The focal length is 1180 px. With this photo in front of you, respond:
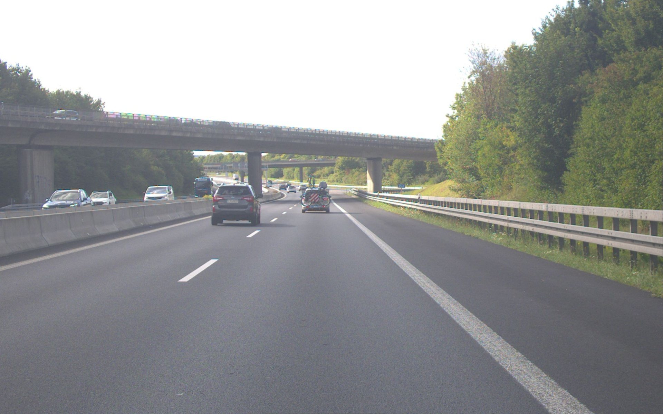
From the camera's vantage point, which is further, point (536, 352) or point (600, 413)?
point (536, 352)

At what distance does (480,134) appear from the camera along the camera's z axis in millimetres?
71513

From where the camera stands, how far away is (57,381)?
946 centimetres

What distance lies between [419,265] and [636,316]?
31.5ft

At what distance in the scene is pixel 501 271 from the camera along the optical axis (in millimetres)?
22176

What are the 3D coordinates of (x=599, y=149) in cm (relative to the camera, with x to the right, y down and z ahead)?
(887, -175, 3878)

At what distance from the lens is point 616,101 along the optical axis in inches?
1513

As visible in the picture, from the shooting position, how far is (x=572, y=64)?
146 ft

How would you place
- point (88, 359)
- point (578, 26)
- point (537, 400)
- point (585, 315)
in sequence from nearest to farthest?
point (537, 400) < point (88, 359) < point (585, 315) < point (578, 26)

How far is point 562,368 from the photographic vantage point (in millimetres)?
10152

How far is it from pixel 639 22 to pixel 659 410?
3531 cm

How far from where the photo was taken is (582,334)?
1240 centimetres

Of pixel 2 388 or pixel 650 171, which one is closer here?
pixel 2 388

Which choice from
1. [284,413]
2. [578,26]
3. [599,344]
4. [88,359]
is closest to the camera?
[284,413]

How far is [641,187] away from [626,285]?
50.5ft

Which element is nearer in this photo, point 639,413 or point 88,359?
point 639,413

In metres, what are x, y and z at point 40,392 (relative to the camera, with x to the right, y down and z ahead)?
(-2.17, 1.42, 8.89)

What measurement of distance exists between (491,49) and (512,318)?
58588mm

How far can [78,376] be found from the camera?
954 cm

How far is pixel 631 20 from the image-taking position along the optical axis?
49.2 m

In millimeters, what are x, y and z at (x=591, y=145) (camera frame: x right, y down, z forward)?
(9470, -2055, 42765)

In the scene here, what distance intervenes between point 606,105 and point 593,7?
13517mm

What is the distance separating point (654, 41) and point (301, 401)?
113 ft
